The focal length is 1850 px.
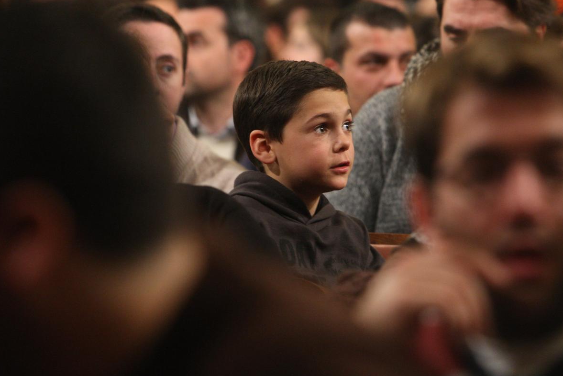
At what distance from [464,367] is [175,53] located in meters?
4.35

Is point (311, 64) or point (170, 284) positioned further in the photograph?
point (311, 64)

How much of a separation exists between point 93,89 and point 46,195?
9cm

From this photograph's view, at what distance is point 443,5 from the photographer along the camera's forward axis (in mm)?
5965

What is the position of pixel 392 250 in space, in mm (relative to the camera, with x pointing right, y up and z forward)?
(258, -146, 4297)

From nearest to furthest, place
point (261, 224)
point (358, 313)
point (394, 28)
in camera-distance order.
1. point (358, 313)
2. point (261, 224)
3. point (394, 28)

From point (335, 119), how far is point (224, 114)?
3.79 m

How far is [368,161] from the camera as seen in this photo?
5.86 metres

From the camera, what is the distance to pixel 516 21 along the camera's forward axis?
558 cm

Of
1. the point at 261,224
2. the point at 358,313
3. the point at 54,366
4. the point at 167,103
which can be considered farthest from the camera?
the point at 167,103

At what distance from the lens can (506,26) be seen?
17.8ft

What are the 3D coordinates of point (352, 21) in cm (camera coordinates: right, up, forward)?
(33, 76, 846)

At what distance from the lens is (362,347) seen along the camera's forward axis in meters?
1.50

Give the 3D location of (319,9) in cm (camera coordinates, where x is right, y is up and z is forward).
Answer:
(26, 123, 1274)

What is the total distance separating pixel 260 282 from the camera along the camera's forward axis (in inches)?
64.2

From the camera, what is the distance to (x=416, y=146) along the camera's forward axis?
2091 mm

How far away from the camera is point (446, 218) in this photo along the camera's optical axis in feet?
6.61

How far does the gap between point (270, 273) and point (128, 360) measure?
0.29 meters

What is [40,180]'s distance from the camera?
140cm

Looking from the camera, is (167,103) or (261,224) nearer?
(261,224)

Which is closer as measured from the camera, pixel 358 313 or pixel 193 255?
pixel 193 255

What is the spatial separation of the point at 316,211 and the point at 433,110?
9.61 ft

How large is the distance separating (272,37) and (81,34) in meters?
12.0
